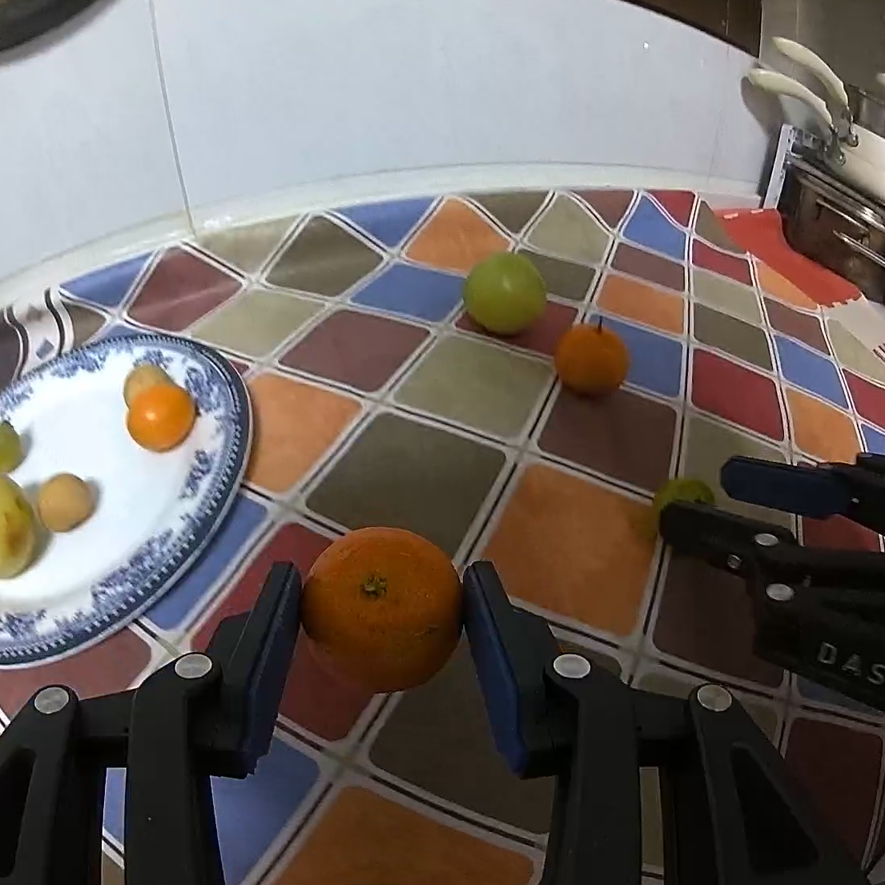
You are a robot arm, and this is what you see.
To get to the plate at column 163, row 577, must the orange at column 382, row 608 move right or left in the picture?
left
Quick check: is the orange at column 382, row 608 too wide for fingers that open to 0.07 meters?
no
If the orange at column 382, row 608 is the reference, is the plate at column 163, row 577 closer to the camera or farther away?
farther
